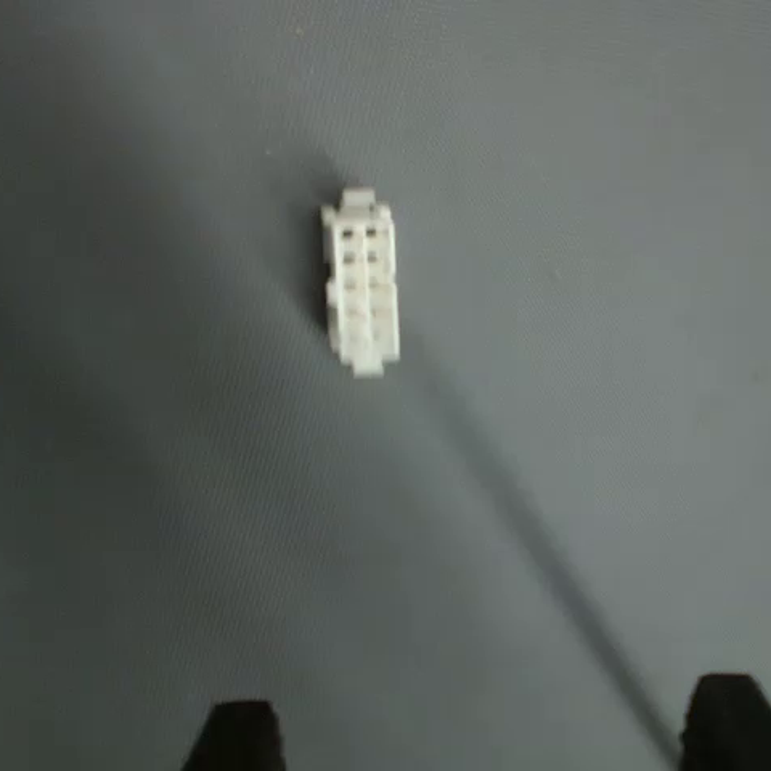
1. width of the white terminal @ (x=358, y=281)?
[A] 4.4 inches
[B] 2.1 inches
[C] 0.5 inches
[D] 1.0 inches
C
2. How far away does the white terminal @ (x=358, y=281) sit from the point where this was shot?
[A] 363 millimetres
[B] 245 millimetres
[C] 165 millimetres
C
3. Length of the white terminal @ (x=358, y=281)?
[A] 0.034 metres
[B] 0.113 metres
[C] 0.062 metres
A
